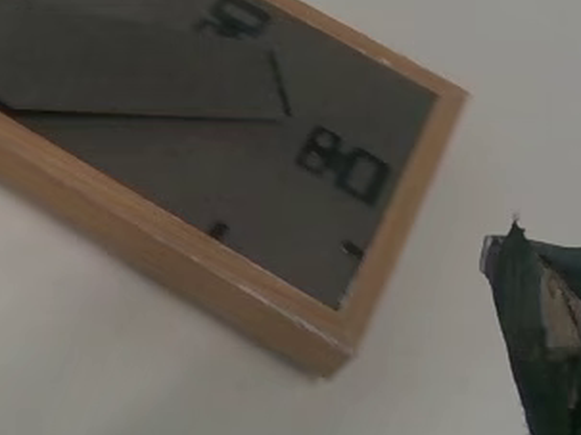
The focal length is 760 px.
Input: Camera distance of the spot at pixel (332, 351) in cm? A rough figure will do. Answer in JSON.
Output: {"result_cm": 20}
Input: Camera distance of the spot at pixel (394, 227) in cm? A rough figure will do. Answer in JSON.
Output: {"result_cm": 23}
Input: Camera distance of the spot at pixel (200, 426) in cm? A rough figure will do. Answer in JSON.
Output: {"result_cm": 20}
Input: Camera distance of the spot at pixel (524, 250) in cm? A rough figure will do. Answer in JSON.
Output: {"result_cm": 10}
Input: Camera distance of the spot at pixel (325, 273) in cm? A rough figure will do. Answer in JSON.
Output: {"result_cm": 21}
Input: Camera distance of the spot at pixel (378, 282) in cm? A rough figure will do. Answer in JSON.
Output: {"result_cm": 22}
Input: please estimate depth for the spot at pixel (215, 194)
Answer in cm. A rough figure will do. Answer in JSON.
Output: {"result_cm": 21}
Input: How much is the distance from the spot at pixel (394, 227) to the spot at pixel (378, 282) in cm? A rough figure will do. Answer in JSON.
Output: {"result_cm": 2}
